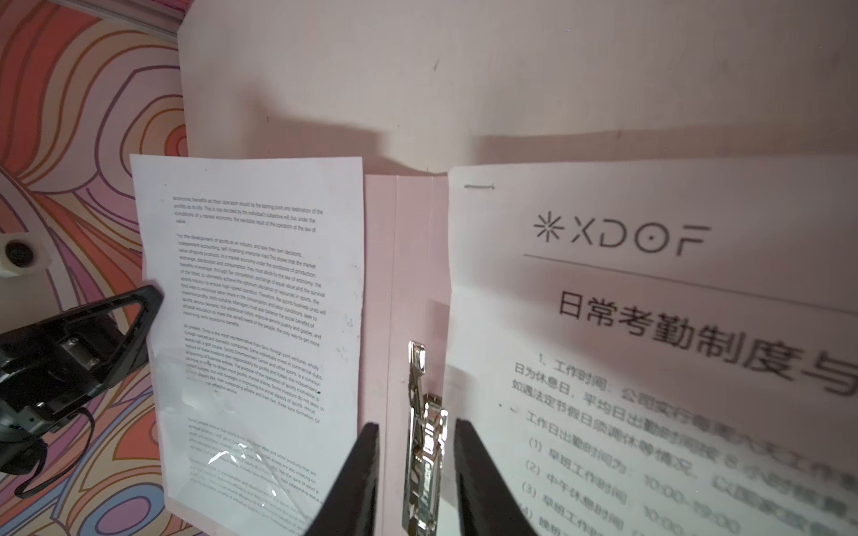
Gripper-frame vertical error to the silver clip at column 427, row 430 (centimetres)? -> down 5.7 cm
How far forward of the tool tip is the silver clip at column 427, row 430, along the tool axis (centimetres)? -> 4.4 cm
